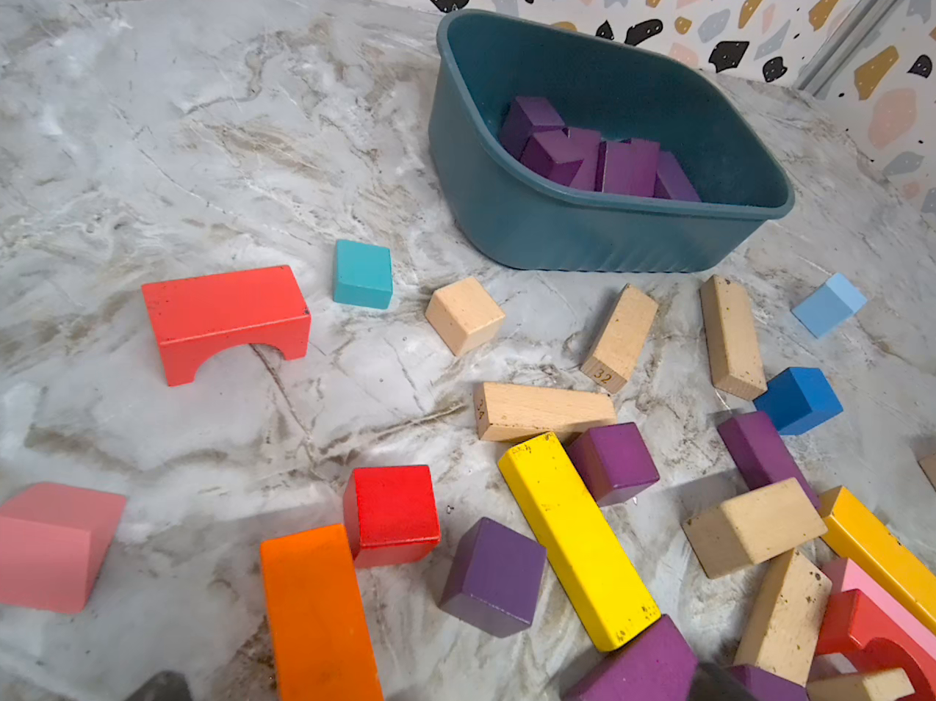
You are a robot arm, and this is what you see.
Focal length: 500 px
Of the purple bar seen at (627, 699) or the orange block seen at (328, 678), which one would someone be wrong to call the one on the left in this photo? the purple bar
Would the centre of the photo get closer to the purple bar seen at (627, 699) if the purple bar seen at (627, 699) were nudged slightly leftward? yes
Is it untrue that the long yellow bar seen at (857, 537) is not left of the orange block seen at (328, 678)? no
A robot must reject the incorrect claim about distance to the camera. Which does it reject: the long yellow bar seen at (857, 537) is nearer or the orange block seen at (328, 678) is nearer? the long yellow bar is nearer
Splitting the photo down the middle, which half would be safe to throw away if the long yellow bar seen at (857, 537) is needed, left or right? left
